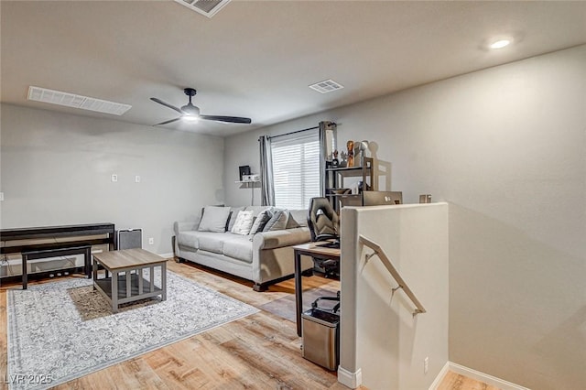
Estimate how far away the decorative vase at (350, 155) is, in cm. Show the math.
Edge pixels: (350, 140), (350, 167)
True span ≈ 36.5 cm
Span in pixels = 167 − 140 = 27 px
Focal length ≈ 290 px
Depth = focal length × true span ÷ span in pixels = 290 × 36.5 ÷ 27 = 392.0 cm
